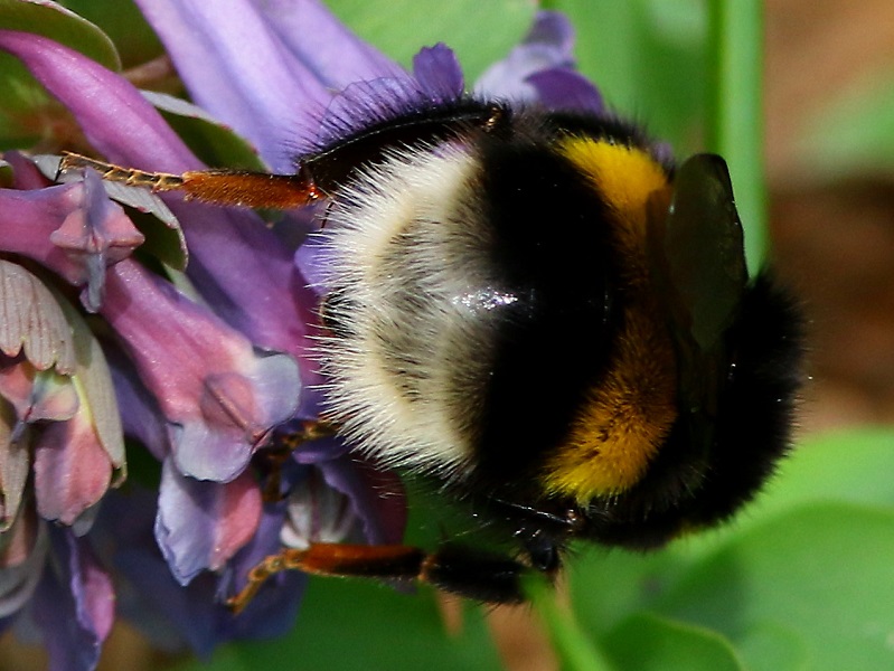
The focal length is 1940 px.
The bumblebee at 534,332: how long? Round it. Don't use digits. Two centimetres.
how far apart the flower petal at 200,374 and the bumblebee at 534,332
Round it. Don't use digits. One centimetre.
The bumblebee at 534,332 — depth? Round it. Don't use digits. Five centimetres.
